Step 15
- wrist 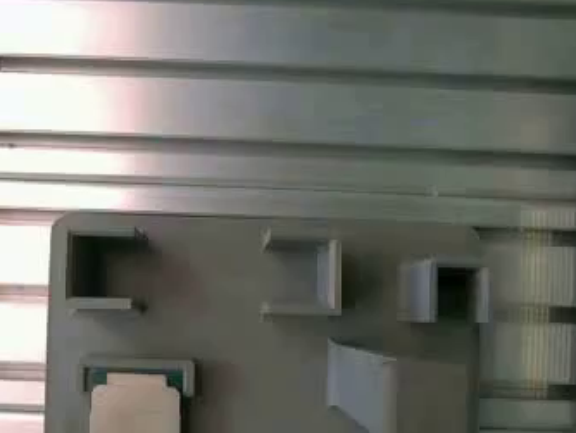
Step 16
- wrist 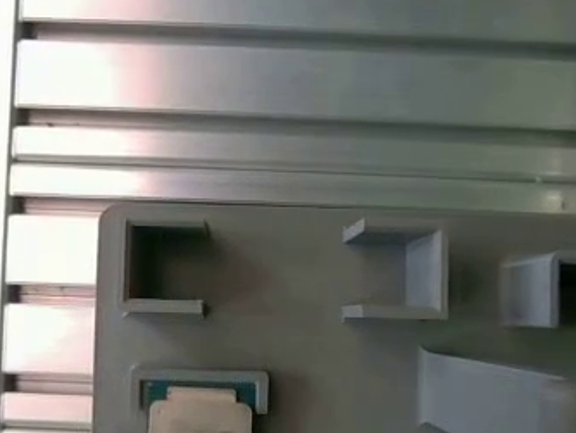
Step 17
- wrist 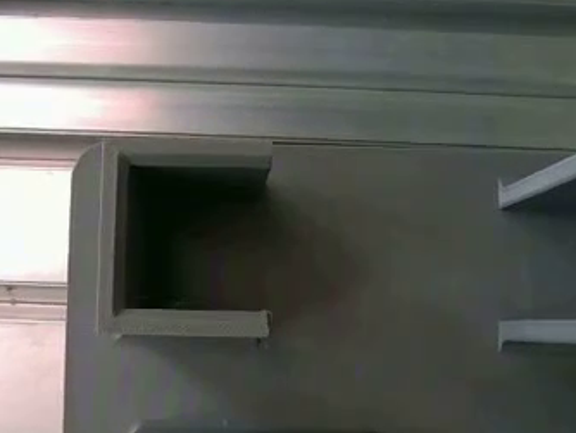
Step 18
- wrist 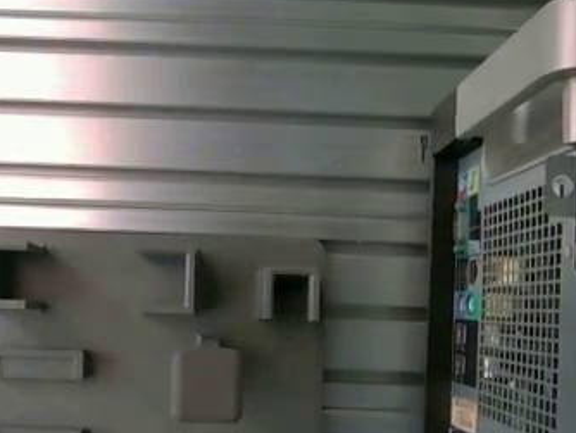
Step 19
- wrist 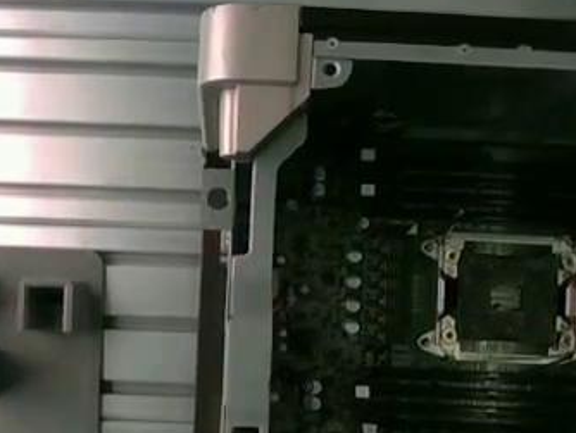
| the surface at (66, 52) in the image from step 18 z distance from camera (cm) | 43 |
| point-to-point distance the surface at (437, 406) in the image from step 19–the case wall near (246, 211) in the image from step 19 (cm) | 20 |
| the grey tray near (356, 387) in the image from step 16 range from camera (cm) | 30 |
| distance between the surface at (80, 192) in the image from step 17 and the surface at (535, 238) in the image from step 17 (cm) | 11 |
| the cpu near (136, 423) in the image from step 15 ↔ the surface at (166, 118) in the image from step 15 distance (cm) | 16 |
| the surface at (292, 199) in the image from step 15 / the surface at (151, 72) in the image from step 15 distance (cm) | 10 |
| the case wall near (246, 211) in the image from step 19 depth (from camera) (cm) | 27 |
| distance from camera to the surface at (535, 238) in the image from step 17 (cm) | 18 |
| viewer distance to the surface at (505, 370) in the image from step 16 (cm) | 22 |
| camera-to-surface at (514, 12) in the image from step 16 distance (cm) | 33 |
